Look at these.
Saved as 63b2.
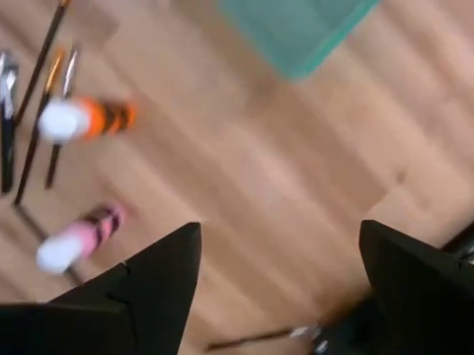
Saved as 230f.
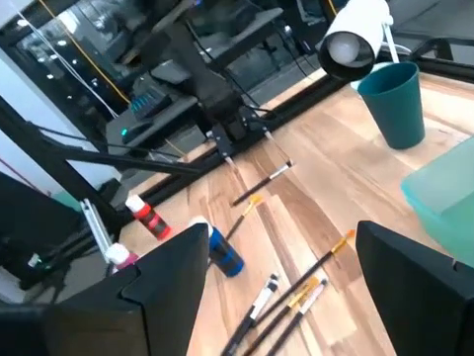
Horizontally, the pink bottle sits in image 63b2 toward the left.
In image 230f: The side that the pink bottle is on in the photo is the left.
